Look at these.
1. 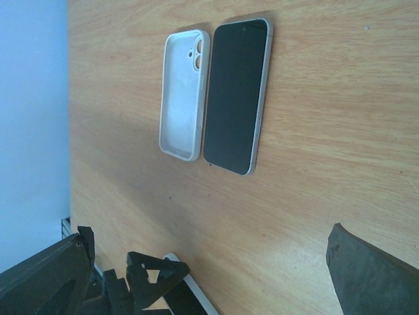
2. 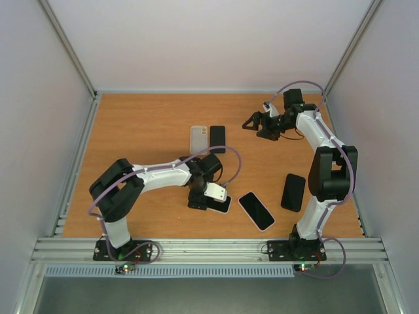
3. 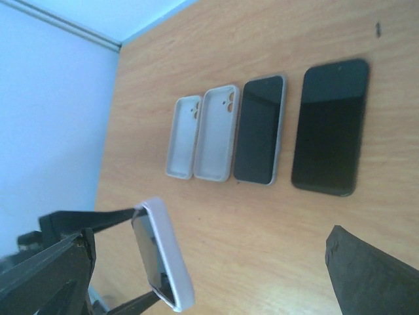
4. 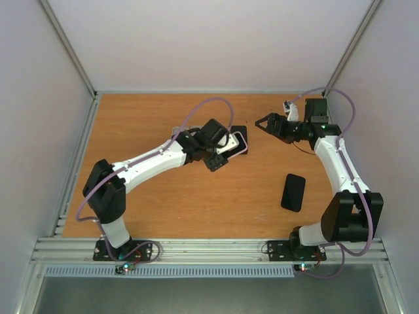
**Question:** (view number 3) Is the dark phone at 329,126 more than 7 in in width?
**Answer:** No

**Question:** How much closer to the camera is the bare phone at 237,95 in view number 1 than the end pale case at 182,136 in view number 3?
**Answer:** 9.1 in

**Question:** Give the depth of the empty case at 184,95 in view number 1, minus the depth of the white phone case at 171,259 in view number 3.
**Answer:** 5.7 in

